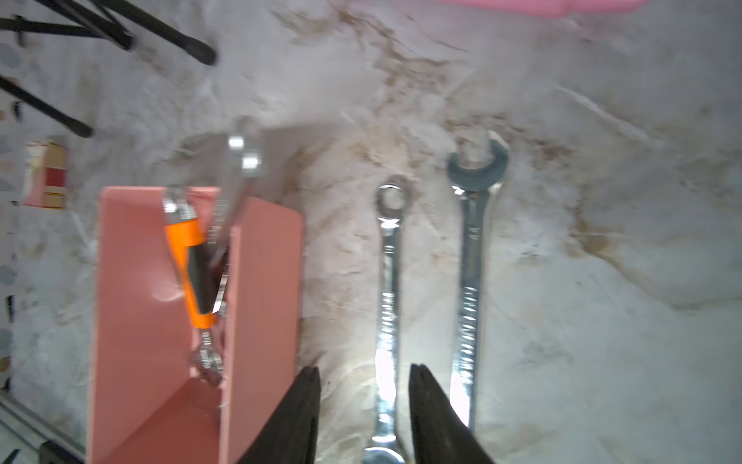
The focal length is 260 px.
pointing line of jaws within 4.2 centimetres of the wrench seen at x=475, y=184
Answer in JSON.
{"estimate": false}
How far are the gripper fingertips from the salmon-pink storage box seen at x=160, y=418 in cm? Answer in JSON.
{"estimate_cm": 29.3}
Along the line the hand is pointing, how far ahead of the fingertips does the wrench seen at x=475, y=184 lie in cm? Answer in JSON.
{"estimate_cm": 12.0}
